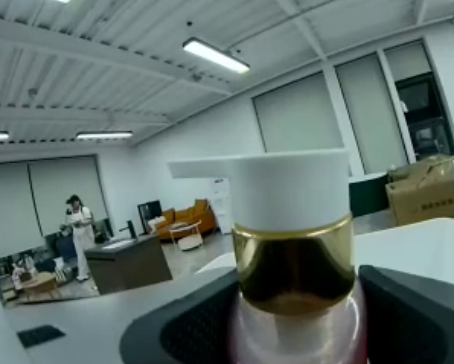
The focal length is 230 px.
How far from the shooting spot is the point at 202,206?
5.44 m

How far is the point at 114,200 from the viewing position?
6.85 metres

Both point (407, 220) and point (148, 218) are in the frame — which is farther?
point (148, 218)

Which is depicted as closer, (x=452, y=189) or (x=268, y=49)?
(x=452, y=189)

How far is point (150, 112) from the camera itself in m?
5.09

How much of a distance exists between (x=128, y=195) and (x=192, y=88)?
379.7 centimetres

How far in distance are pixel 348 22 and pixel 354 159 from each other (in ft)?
7.41

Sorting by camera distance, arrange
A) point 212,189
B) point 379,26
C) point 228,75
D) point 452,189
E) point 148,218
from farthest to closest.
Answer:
point 148,218, point 212,189, point 228,75, point 379,26, point 452,189

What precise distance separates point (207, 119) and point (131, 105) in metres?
1.62

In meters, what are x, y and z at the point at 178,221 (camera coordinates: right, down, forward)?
(-1.166, 0.947, 5.768)

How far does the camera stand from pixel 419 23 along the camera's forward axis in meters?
2.19

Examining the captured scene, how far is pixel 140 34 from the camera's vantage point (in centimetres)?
243.3

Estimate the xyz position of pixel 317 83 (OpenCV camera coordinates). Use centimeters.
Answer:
(157.3, -182.7, 371.8)

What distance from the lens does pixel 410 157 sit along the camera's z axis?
289.8cm

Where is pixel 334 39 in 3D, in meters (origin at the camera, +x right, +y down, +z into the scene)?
(1.644, -2.409, 3.086)

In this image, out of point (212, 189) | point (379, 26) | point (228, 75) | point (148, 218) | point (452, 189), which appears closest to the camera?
point (452, 189)

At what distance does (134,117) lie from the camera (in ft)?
16.34

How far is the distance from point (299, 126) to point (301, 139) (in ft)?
0.77

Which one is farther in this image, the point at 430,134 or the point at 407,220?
the point at 430,134

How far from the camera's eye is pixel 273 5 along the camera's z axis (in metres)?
2.23

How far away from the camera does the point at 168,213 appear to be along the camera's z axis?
6115 mm

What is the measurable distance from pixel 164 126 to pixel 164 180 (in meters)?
1.38

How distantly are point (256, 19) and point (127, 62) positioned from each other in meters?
1.68
